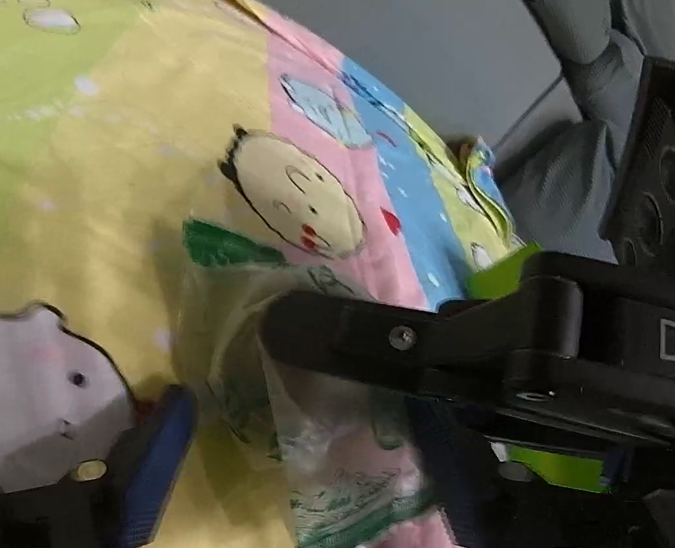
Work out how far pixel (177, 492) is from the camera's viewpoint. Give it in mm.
99 mm
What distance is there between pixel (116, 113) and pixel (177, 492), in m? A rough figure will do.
0.16 m
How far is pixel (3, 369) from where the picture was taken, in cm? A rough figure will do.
8 cm
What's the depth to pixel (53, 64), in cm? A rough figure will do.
14 cm
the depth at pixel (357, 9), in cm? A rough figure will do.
47 cm
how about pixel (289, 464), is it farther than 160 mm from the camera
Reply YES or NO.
NO
